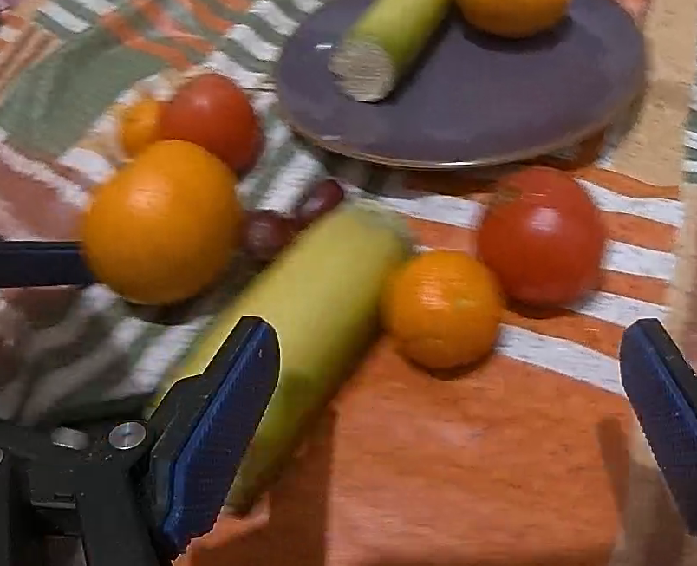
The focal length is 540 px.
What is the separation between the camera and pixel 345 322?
0.17 m

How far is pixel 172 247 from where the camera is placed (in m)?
0.18

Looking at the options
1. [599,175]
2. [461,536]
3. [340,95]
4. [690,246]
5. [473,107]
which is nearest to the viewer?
[461,536]

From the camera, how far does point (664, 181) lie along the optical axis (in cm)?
19.5

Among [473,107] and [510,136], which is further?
[473,107]

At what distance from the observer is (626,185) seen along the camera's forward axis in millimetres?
196

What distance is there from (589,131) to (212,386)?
173 mm

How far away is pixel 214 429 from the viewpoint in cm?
9.0

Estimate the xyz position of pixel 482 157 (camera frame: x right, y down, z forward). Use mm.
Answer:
(52, -49, 199)

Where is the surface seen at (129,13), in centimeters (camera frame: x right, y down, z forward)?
(-16.4, -17.9, 32.3)

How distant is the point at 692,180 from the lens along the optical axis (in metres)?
0.19

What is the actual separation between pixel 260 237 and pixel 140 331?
6.3cm

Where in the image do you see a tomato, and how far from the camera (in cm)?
(542, 238), 15.6 cm

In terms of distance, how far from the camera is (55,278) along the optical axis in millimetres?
196

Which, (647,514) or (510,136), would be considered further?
(510,136)

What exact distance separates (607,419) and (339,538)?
91 mm

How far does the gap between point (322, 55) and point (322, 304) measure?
6.50 inches

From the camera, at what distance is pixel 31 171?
0.870 ft

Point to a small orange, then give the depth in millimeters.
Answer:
(442, 308), 159 millimeters
